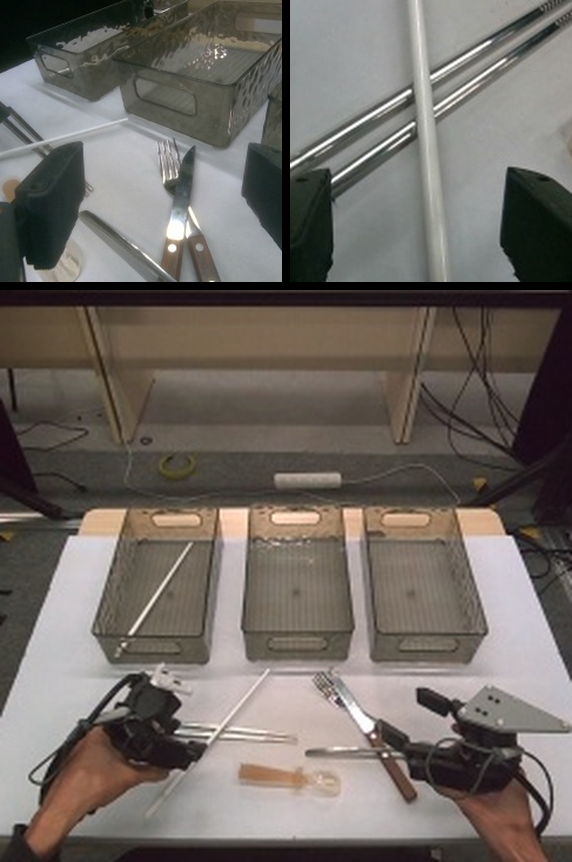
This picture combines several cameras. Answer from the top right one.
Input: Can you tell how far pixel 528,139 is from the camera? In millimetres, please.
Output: 156
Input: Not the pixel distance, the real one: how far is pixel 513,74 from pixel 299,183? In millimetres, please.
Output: 103
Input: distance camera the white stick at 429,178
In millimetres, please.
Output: 144
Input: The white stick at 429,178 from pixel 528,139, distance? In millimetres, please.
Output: 42
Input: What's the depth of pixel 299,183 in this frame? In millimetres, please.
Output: 88
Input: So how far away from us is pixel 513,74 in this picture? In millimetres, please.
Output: 161
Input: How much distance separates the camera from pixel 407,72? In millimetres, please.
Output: 153
